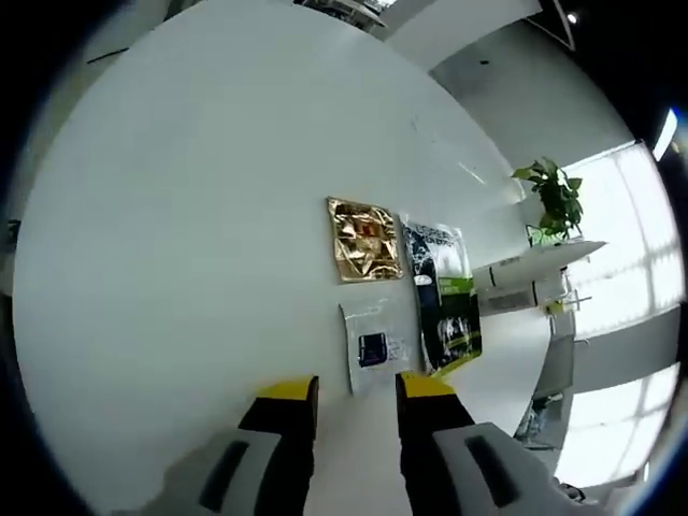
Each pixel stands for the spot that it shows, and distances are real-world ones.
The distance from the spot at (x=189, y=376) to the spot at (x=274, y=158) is 5 inches.
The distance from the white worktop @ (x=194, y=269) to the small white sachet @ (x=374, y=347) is 5 inches.
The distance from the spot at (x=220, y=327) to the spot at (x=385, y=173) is 7 inches.
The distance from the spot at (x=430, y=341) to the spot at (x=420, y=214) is 5 inches.
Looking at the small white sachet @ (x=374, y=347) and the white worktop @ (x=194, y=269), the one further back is the small white sachet.
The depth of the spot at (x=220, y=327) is 4 inches.
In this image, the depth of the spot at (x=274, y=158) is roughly 5 inches.
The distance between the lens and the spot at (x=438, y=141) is 13 inches.
